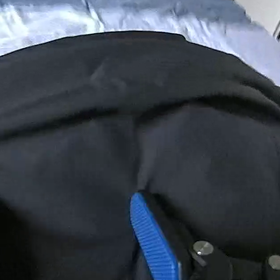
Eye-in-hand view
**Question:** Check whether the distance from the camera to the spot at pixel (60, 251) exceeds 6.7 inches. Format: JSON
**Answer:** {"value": false}

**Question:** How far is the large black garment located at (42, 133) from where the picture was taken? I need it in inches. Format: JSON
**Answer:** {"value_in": 5}

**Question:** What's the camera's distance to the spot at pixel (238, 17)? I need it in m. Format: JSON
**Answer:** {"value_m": 0.87}

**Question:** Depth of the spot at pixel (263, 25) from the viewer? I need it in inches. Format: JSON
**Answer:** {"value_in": 62}

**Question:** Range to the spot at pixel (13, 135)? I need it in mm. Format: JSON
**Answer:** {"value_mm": 122}

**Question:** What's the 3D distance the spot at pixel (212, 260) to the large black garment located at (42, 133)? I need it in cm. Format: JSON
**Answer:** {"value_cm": 10}

